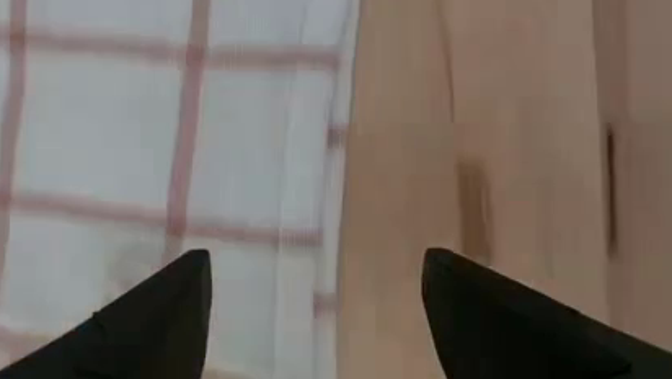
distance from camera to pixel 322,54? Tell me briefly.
Roughly 7.1 inches from the viewpoint.
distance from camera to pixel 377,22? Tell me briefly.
Roughly 7.1 inches from the viewpoint.
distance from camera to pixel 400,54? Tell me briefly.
Roughly 7.1 inches from the viewpoint.
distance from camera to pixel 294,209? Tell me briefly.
Roughly 7.1 inches from the viewpoint.
